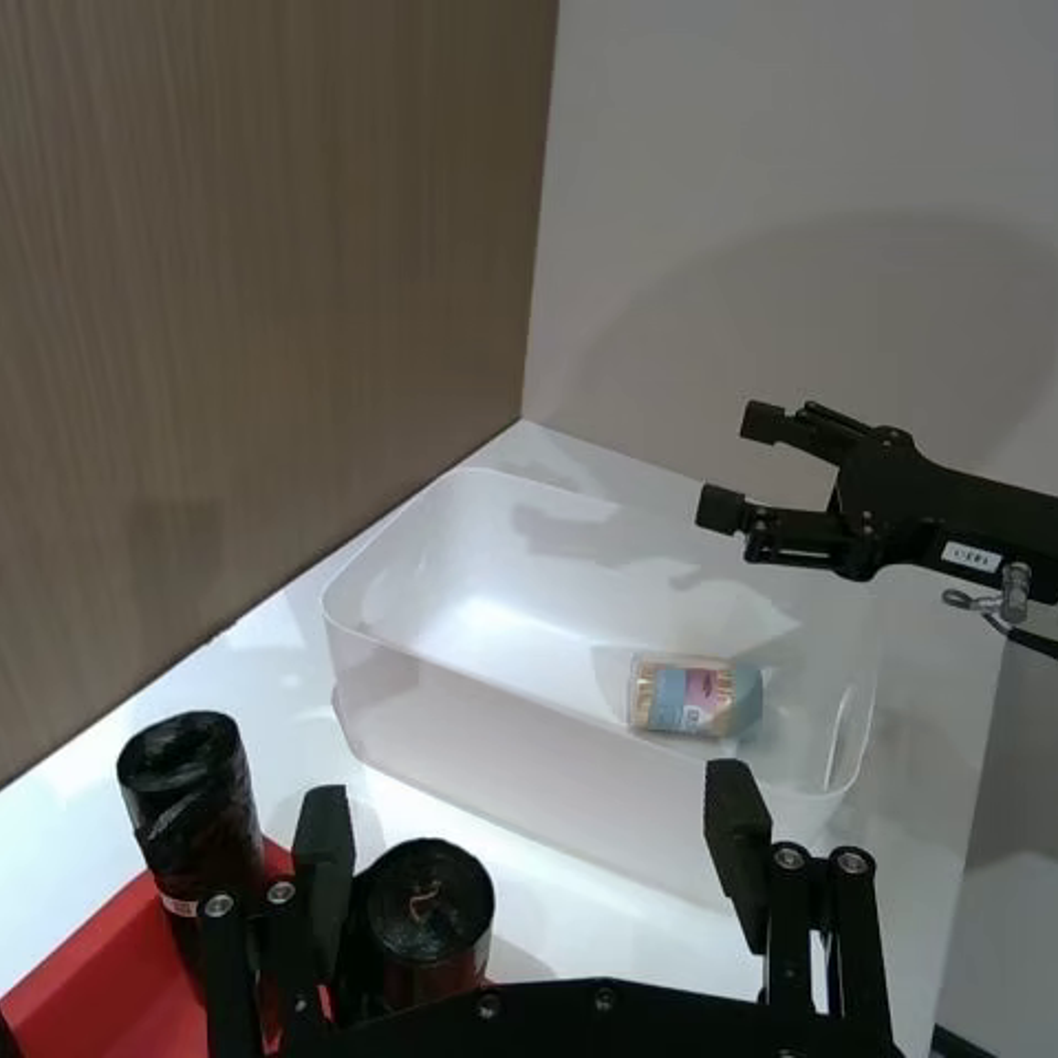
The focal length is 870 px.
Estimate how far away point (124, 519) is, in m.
0.528
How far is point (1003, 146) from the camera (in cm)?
61.6
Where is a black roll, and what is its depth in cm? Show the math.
Pixel: (184, 770)
Edges: (146, 859), (256, 826)
Apparent size = sqrt((256 - 146)**2 + (859 - 826)**2) = 115 px
True size ~ 4.7 cm
Depth = focal length * true size / apparent size = 870 * 4.7 / 115 = 35.6 cm
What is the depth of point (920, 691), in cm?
63.5
